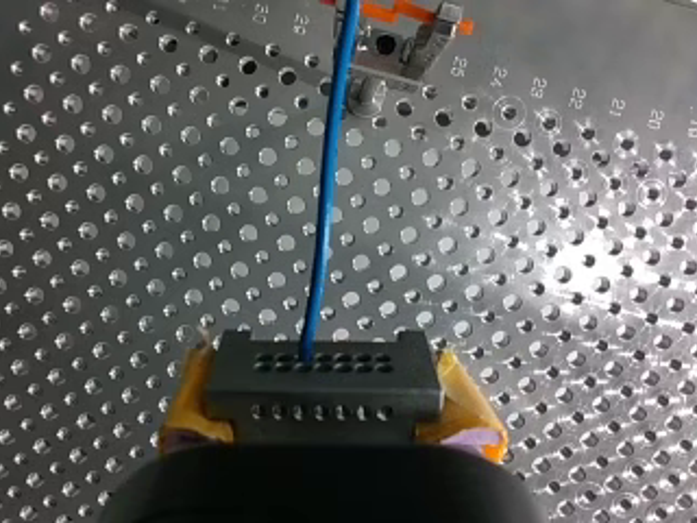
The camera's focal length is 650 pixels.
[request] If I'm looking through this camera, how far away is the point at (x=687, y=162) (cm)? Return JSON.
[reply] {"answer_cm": 33.6}
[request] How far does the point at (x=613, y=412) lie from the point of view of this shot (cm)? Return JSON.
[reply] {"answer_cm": 35.2}
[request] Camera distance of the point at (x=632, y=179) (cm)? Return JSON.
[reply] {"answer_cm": 33.7}
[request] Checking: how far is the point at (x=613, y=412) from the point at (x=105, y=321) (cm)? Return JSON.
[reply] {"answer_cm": 27.1}
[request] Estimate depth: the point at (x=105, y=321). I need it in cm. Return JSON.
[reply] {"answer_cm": 33.7}
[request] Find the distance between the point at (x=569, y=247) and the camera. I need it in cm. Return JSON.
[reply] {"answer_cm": 34.0}
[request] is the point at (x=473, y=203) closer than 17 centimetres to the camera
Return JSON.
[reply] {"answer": false}
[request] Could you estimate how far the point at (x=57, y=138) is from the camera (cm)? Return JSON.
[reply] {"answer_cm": 32.5}
